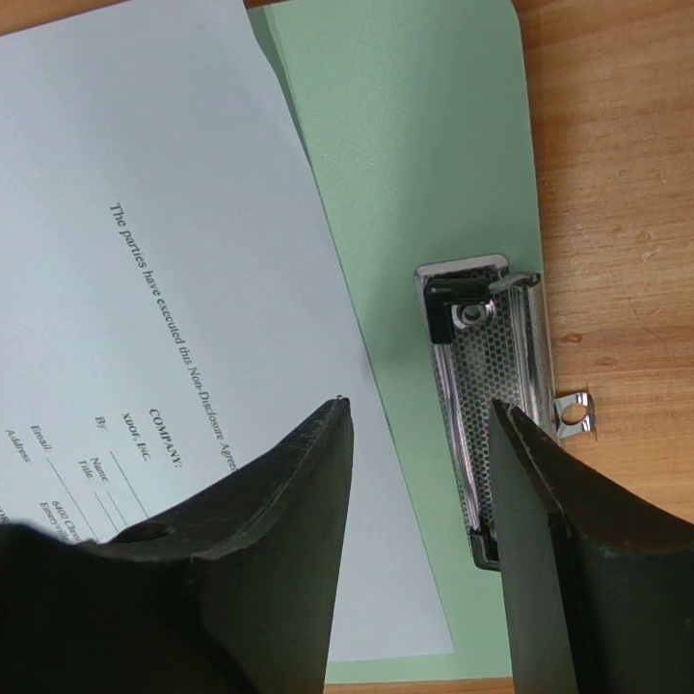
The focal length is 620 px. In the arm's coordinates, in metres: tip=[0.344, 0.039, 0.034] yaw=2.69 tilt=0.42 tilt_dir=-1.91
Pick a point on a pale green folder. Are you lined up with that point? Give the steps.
Pale green folder: pixel (400, 70)
Spot straight below the gripper: (422, 377)
Gap right in the image ≈ -0.004 m
Gap up in the image ≈ 0.076 m
Image right, in the arm's axes = (cos(yaw), sin(yaw)) = (cos(2.69), sin(2.69)) = (-0.900, 0.436)
Image up, in the arm's axes = (-sin(yaw), cos(yaw)) = (-0.436, -0.900)
Move = gap right · image right + gap up · image up = -0.004 · (-0.900, 0.436) + 0.076 · (-0.436, -0.900) = (-0.030, -0.070) m
Goal = tip + move = (0.344, 0.039) + (-0.030, -0.070) = (0.314, -0.031) m
Length of the move = √((-0.030)² + (-0.070)²) = 0.076 m
Lined up (within 0.02 m)? 0.076 ≥ 0.02, so no
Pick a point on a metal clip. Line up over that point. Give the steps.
Metal clip: pixel (481, 300)
Spot straight below the gripper: (422, 377)
Gap right in the image ≈ 0.015 m
Gap up in the image ≈ 0.027 m
Image right, in the arm's axes = (cos(yaw), sin(yaw)) = (cos(2.69), sin(2.69)) = (-0.900, 0.436)
Image up, in the arm's axes = (-sin(yaw), cos(yaw)) = (-0.436, -0.900)
Move = gap right · image right + gap up · image up = 0.015 · (-0.900, 0.436) + 0.027 · (-0.436, -0.900) = (-0.025, -0.018) m
Goal = tip + move = (0.344, 0.039) + (-0.025, -0.018) = (0.319, 0.021) m
Length of the move = √((-0.025)² + (-0.018)²) = 0.031 m
Lined up already (within 0.02 m)? 0.031 ≥ 0.02, so no
